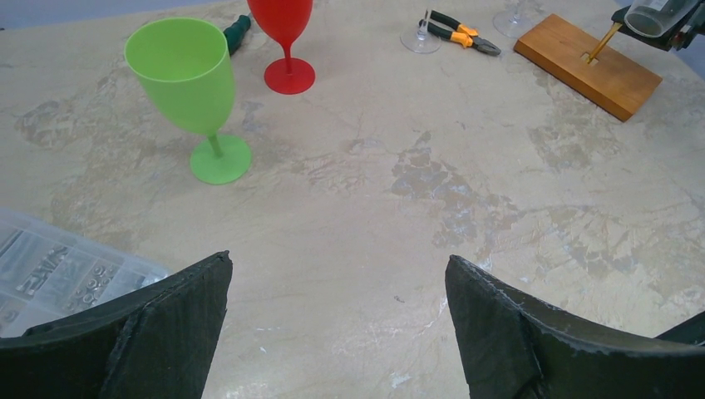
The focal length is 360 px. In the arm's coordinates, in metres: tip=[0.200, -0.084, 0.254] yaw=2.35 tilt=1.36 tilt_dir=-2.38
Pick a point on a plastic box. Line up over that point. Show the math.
Plastic box: pixel (65, 273)
Where the gripper would land: (330, 345)
Offset right in the image ≈ -0.258 m
Offset up in the image ≈ 0.057 m
Image right, in the arm's axes = (cos(yaw), sin(yaw)) = (cos(2.35), sin(2.35)) = (-0.703, 0.711)
Image up, in the arm's axes = (-sin(yaw), cos(yaw)) = (-0.711, -0.703)
Move = offset right × image right + offset up × image up = -0.258 × (-0.703, 0.711) + 0.057 × (-0.711, -0.703) = (0.141, -0.224) m
Target = tip + move = (0.200, -0.084) + (0.141, -0.224) = (0.341, -0.308) m
Distance to move = √(0.141² + (-0.224)²) = 0.265 m
Lined up before moving (within 0.02 m)? 0.265 ≥ 0.02, so no
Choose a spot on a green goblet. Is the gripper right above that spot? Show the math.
Green goblet: pixel (177, 58)
Where the gripper would land: (330, 345)
Offset right in the image ≈ -0.159 m
Offset up in the image ≈ 0.242 m
Image right, in the arm's axes = (cos(yaw), sin(yaw)) = (cos(2.35), sin(2.35)) = (-0.703, 0.711)
Image up, in the arm's axes = (-sin(yaw), cos(yaw)) = (-0.711, -0.703)
Move = offset right × image right + offset up × image up = -0.159 × (-0.703, 0.711) + 0.242 × (-0.711, -0.703) = (-0.060, -0.283) m
Target = tip + move = (0.200, -0.084) + (-0.060, -0.283) = (0.140, -0.367) m
Distance to move = √((-0.060)² + (-0.283)²) = 0.289 m
Lined up (within 0.02 m)? 0.289 ≥ 0.02, so no
